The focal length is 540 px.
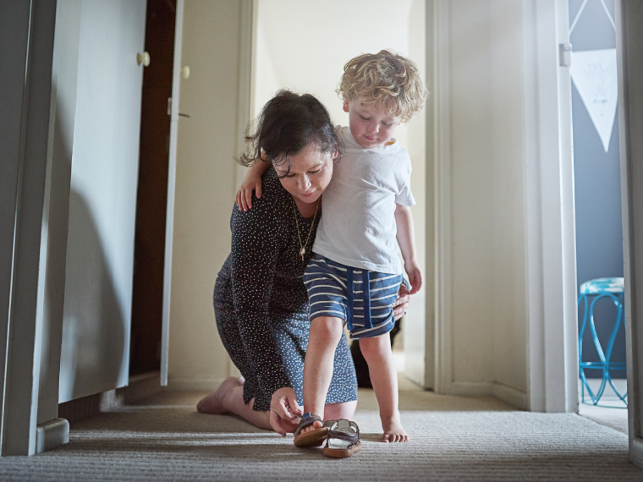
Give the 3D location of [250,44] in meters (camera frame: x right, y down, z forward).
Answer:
(-0.29, -0.82, 2.25)

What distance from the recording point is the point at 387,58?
4.22ft

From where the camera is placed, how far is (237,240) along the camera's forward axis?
1.27 metres

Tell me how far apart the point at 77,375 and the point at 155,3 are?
1.48 metres

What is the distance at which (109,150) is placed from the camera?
1479 millimetres

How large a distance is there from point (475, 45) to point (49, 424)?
2.03 metres

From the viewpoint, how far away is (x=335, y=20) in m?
4.29

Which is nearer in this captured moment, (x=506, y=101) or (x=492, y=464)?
(x=492, y=464)

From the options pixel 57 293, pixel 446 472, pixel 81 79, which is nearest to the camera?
pixel 446 472

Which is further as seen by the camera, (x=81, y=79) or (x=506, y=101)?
(x=506, y=101)

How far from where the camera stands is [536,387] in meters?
1.65

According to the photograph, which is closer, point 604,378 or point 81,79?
point 81,79

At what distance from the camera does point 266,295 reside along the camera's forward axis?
126cm

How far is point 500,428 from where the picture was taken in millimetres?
1366

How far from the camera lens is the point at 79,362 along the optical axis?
1319mm

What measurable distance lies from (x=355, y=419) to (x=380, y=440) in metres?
0.33

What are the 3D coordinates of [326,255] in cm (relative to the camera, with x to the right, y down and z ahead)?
(1, 3, 119)

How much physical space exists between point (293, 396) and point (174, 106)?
1.01 m

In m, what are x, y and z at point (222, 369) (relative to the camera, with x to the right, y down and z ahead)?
(-0.39, 0.51, 2.12)

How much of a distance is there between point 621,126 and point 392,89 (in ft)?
1.55

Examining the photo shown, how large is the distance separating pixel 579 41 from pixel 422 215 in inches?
51.2

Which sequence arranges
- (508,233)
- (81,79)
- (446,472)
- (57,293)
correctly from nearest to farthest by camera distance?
(446,472), (57,293), (81,79), (508,233)

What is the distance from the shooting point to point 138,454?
102 cm
